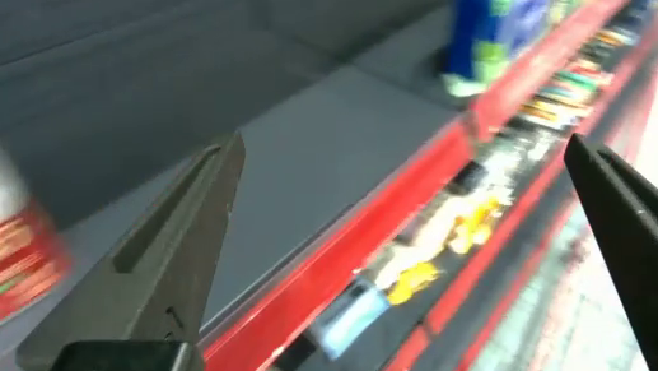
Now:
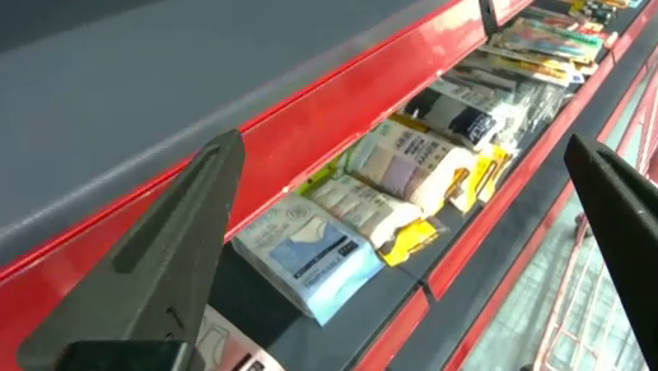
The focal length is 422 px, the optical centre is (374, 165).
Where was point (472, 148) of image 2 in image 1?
[468, 196]
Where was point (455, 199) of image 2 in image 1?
[452, 243]
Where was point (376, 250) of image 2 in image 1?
[381, 292]
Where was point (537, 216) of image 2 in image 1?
[532, 243]
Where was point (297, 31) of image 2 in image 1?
[327, 177]
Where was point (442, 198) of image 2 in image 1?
[441, 242]
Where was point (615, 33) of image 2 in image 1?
[610, 75]
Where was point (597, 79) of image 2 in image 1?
[589, 120]
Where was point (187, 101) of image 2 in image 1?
[255, 250]
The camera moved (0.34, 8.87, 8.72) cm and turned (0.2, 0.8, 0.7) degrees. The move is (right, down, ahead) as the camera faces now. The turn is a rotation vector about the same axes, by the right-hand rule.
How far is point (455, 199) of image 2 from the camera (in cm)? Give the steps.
In image 1: (452, 243)
Lens distortion: small
Corrected for the turn = (452, 243) rotated by (-0.2, -0.8, -0.7) degrees = (447, 243)
Parallax in y = 243 - 199 = 44 px
Pixels from centre = 243 - 165 = 78 px
Depth = (focal length · move down - pixels from centre · move ahead) / parallax = (422 · 8.87 - 78 · 8.72) / 44 = (3743.14 - 680.16) / 44 = 3062.98 / 44 = 69.6 cm
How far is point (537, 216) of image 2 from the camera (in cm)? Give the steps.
In image 1: (532, 243)
Lens distortion: small
Corrected for the turn = (532, 243) rotated by (-0.2, -0.8, -0.7) degrees = (526, 242)
Parallax in y = 242 - 216 = 26 px
Pixels from centre = 242 - 165 = 77 px
Depth = (focal length · move down - pixels from centre · move ahead) / parallax = (422 · 8.87 - 77 · 8.72) / 26 = (3743.14 - 671.44) / 26 = 3071.7 / 26 = 118.1 cm
